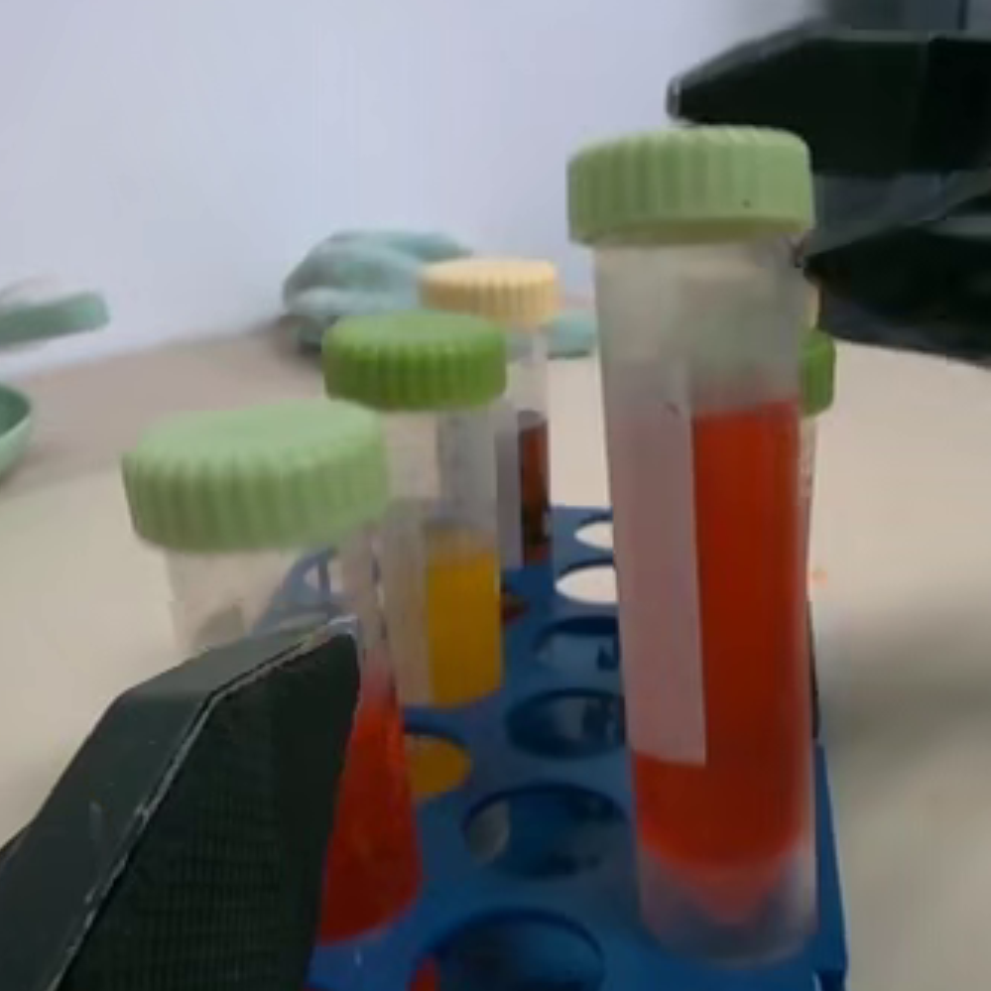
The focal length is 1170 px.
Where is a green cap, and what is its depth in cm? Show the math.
Pixel: (266, 477)
Endpoints: (127, 488), (385, 467)
Size in pixels = √((385 − 127)² + (488 − 467)²) = 259 px
Real size ≈ 3.3 cm
Depth = focal length × real size / size in pixels = 1170 × 3.3 / 259 = 14.9 cm
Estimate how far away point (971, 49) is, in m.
0.227
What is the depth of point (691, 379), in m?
0.156
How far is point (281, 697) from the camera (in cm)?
8.4
